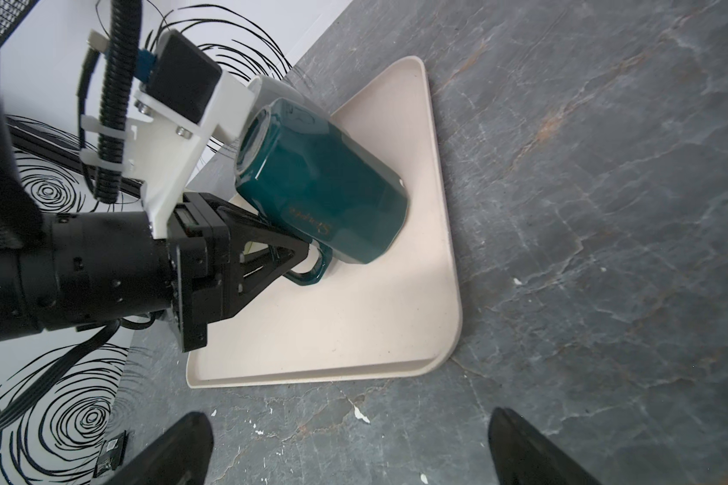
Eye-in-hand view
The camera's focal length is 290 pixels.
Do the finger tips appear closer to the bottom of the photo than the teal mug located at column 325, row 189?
yes
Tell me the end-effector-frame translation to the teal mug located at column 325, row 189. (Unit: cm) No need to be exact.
2 centimetres to the left, 4 centimetres up, 12 centimetres forward
